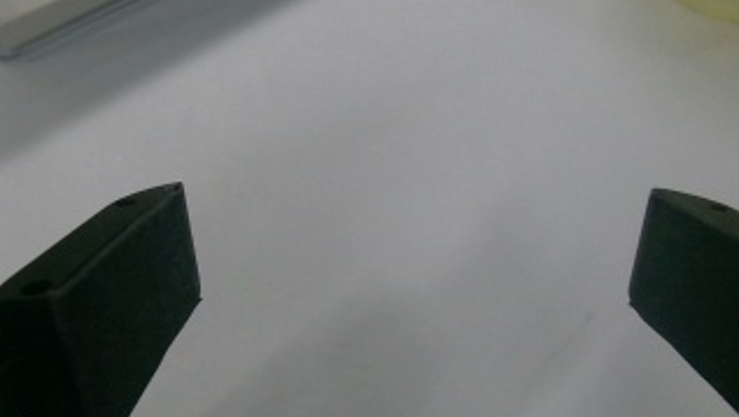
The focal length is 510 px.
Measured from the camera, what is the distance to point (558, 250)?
151 millimetres

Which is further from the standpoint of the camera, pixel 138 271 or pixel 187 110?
pixel 187 110

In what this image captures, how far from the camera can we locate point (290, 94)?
18.4 cm

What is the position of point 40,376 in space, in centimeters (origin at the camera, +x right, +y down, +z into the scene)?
(-4.2, 2.2, 6.5)

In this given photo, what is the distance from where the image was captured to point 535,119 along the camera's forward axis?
177mm

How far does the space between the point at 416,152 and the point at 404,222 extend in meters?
0.03

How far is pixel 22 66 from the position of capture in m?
0.19

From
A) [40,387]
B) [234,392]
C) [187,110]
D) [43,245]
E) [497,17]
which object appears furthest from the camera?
[497,17]

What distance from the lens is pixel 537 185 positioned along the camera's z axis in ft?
0.54

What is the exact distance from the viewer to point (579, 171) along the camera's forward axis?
0.17 metres

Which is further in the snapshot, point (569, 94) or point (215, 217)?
point (569, 94)

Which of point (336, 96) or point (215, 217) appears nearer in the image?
point (215, 217)

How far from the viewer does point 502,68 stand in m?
0.19

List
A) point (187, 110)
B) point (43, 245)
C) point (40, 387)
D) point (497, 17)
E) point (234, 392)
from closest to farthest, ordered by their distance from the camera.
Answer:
point (40, 387) < point (234, 392) < point (43, 245) < point (187, 110) < point (497, 17)

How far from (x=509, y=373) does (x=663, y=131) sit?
4.13 inches

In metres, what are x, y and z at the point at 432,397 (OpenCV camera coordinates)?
(0.016, 0.049, 0.130)

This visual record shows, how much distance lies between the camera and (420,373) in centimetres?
13.3

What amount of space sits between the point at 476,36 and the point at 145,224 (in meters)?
0.16

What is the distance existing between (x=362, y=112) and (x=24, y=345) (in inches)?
5.22

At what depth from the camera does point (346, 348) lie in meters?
0.14

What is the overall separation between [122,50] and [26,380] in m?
0.16

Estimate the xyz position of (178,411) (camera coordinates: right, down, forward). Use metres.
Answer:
(-0.049, 0.052, 0.129)
